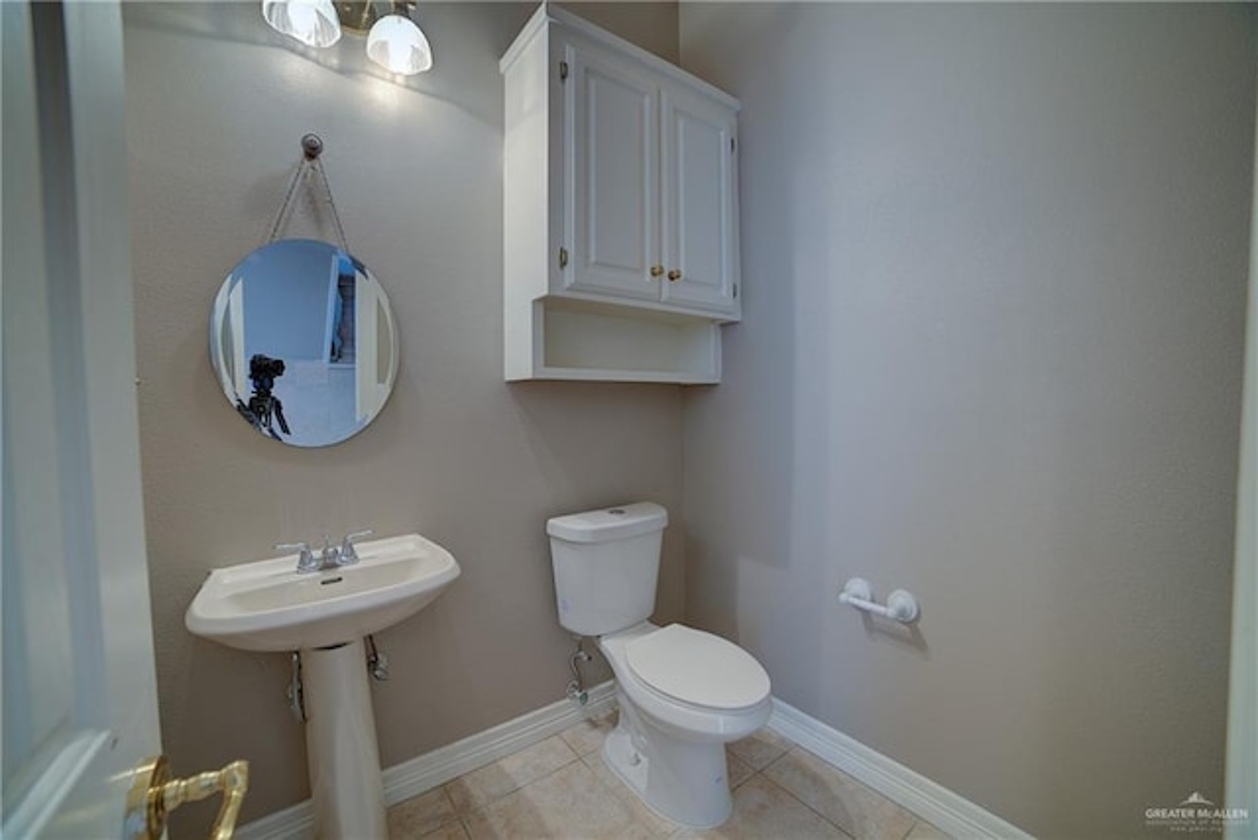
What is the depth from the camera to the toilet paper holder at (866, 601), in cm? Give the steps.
Opposite edges: (842, 588), (920, 613)
Real size across the line of sight ≈ 24.3 cm
Apparent size = √((920 − 842)² + (613 − 588)²) = 82 px
Focal length ≈ 490 px
Depth = focal length × real size / apparent size = 490 × 24.3 / 82 = 145.2 cm
